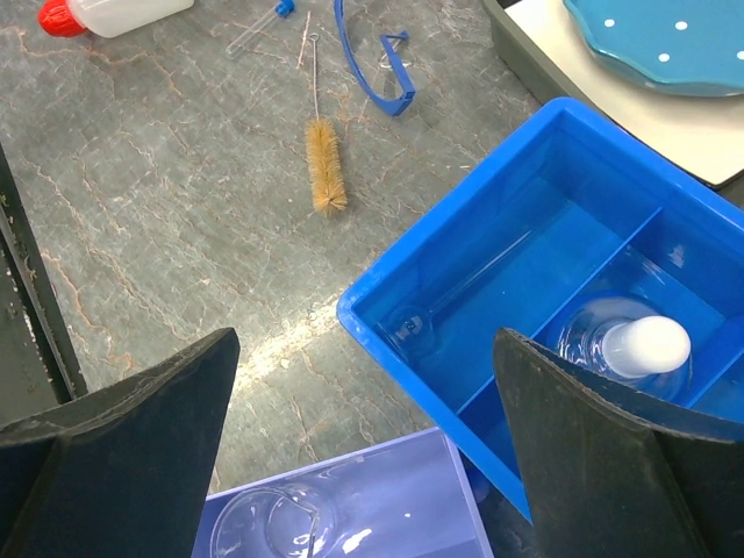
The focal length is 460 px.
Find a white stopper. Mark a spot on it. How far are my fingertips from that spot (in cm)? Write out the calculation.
Where the fingertips would meet: pixel (364, 343), depth ~ 14.9 cm
White stopper: pixel (642, 348), depth ~ 21.2 cm
Forward = object depth - fingertip depth = 21.2 - 14.9 = 6.3 cm
Right of the fingertips ~ 13.0 cm
Down from the fingertips ~ 1.1 cm
Straight-line distance = sqrt(forward**2 + right**2 + down**2) = sqrt(6.3**2 + 13.0**2 + 1.1**2) = 14.5 cm
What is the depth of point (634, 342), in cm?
21.4
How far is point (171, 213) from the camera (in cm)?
39.9
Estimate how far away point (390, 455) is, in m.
0.308
